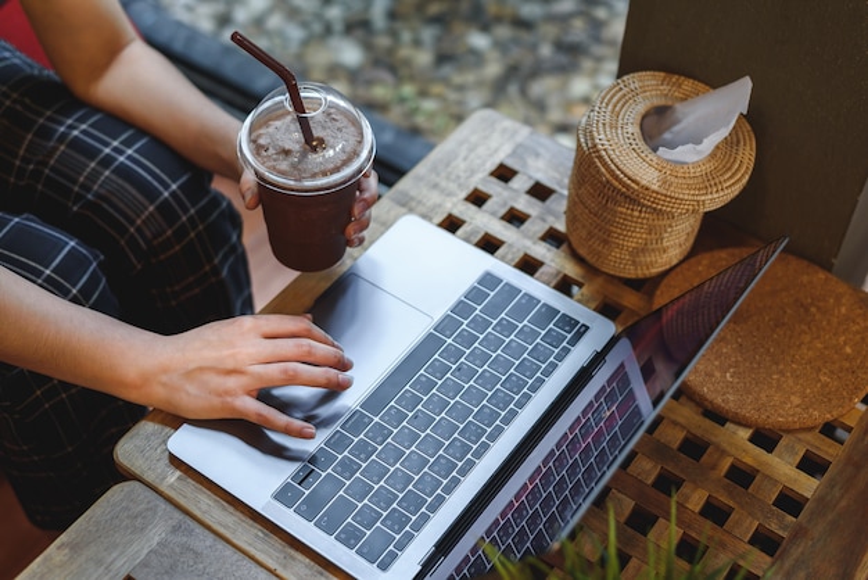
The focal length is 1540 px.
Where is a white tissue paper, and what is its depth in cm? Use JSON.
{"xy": [696, 122], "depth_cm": 123.9}
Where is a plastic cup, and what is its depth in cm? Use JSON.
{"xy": [307, 172], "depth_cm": 119.2}
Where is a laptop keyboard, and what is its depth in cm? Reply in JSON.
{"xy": [430, 421], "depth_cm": 120.5}
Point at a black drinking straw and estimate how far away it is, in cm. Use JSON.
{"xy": [286, 81], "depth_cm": 116.4}
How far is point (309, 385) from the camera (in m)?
1.19
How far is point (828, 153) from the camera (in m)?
1.26
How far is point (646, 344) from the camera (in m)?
1.16
